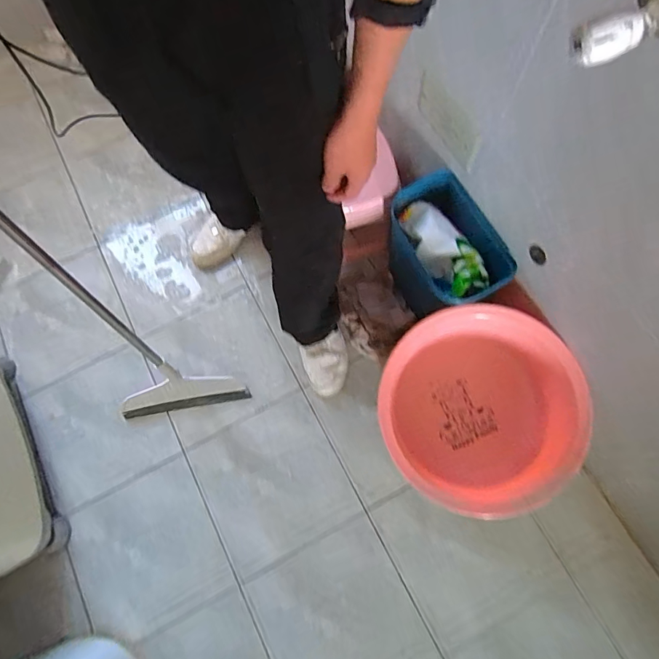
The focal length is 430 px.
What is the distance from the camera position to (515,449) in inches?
34.08

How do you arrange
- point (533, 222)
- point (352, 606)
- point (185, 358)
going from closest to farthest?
point (533, 222)
point (352, 606)
point (185, 358)

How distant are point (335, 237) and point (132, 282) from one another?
0.614 metres

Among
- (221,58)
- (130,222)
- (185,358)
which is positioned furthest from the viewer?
(130,222)

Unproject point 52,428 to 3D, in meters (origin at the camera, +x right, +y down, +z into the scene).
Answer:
(-0.623, 0.224, 0.978)

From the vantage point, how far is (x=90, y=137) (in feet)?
3.948

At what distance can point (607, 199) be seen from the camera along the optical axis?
0.557 meters

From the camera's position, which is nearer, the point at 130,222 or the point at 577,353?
the point at 577,353

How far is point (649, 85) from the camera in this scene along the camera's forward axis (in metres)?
0.461

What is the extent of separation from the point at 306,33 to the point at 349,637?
39.08 inches

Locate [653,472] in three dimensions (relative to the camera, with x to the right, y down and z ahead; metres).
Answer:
(0.536, 0.236, 0.720)

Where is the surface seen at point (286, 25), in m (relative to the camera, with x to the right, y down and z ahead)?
(-0.040, -0.284, 0.407)

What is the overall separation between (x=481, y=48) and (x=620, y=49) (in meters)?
0.347

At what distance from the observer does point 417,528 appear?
0.899 metres

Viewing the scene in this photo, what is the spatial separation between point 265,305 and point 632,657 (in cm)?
101.3

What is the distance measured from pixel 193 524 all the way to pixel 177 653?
23.1 cm

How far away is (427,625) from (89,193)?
1.313 m

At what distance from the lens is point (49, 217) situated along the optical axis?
45.95 inches

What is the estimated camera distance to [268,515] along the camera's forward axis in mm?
923

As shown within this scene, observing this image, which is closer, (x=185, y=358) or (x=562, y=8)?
(x=562, y=8)

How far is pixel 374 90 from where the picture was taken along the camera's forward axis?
450 millimetres

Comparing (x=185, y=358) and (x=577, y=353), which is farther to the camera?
(x=185, y=358)

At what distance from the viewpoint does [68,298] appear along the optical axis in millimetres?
1075
